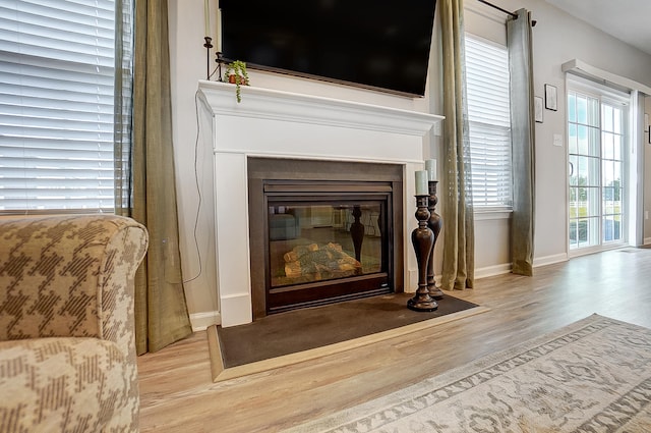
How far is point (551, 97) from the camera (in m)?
3.150
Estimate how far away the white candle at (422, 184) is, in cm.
183.0
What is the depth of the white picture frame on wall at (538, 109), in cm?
304.9
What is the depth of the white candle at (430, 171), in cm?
190.6
